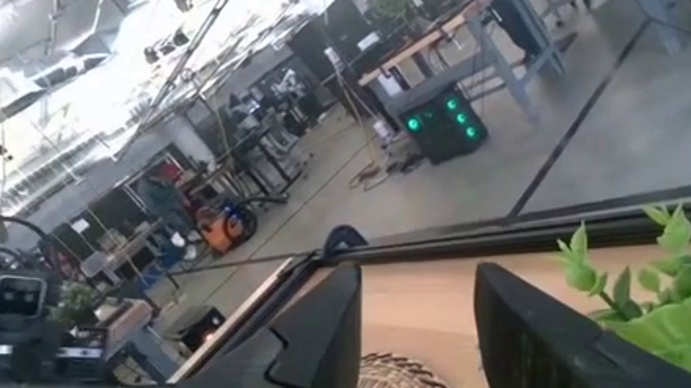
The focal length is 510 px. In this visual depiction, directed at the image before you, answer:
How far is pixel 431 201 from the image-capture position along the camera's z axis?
127.45 inches

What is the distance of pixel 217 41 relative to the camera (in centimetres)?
434.6

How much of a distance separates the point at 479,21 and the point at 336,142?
1.681 m

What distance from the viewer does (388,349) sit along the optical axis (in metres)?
0.487

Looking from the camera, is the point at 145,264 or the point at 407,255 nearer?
the point at 407,255

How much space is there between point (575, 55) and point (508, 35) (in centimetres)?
59.5

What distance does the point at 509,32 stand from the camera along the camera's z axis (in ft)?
11.591

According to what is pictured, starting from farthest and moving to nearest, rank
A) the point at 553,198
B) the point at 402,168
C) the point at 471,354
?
the point at 402,168 → the point at 553,198 → the point at 471,354

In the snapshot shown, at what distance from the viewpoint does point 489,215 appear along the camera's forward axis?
8.349ft

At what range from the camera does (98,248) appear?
4225 mm

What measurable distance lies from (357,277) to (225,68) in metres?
4.560

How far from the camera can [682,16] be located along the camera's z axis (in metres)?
3.001

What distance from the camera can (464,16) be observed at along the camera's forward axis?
11.186 ft

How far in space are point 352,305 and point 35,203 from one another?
15.437 ft

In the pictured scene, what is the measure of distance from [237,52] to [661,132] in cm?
331.8

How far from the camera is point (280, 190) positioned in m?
4.609

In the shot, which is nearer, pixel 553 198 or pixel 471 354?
pixel 471 354

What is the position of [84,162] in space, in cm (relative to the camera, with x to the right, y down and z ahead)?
(-210.0, -25.1, 422.9)

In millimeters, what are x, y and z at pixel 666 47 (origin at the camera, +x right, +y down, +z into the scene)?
(1890, -860, 2893)

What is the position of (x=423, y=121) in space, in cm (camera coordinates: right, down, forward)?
(56.5, -51.9, 366.3)

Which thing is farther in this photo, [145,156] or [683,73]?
[145,156]

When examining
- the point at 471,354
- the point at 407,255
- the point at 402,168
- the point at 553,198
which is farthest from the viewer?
the point at 402,168
